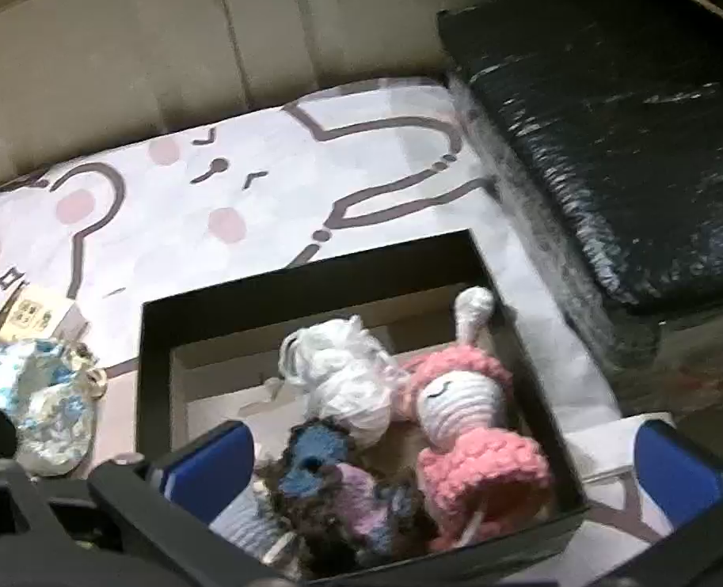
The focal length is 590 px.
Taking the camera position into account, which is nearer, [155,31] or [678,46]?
[678,46]

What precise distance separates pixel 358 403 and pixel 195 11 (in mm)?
403

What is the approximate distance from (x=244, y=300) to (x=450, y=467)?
0.527 ft

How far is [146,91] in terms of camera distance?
543 millimetres

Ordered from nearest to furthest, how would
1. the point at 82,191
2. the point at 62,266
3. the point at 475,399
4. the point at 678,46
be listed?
the point at 475,399
the point at 678,46
the point at 62,266
the point at 82,191

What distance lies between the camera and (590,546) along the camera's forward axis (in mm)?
275

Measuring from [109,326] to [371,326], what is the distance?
203 mm

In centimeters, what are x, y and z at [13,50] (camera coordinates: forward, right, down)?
(47.3, -35.3, -23.2)

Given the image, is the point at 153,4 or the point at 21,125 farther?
the point at 21,125

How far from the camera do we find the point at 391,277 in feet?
1.169

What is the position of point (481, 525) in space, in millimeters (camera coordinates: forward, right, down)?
(251, 52, 107)

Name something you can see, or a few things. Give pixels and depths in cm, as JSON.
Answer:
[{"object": "white yarn ball", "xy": [350, 373], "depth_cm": 30.7}, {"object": "pink crochet bunny", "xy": [461, 396], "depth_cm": 28.5}, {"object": "black open box", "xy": [310, 285], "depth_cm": 34.9}]

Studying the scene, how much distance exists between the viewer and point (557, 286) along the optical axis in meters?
0.368

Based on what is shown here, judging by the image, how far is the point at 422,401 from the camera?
0.973 ft

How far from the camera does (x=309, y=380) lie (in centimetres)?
31.7

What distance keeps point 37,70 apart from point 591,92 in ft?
1.684

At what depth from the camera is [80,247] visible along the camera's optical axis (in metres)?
0.481

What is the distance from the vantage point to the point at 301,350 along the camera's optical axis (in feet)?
1.054
